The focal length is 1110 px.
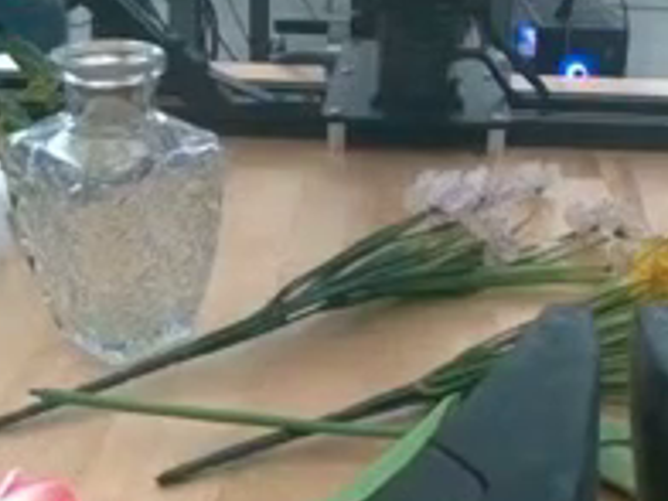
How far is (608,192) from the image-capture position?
2.174 feet

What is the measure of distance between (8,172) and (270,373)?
13.5 cm

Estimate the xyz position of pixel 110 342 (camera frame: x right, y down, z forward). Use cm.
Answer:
(-9.0, 3.7, 48.4)

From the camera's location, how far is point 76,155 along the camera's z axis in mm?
452

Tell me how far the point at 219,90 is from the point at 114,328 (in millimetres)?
305

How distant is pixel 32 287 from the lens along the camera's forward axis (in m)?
0.55

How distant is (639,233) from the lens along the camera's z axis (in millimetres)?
596

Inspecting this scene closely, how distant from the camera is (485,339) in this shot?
50.1 cm

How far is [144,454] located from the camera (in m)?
0.43

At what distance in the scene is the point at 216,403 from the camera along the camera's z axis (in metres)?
0.46

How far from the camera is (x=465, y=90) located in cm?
75.8

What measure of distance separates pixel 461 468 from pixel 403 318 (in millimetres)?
448

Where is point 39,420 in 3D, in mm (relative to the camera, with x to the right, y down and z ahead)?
(-109, 64, 447)

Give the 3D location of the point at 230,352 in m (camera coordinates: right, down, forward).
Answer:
(-0.042, 0.043, 0.493)

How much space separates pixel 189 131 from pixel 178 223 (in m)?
0.04

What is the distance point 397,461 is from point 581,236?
0.23m

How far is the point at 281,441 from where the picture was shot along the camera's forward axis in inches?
16.93

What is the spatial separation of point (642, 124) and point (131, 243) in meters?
0.41
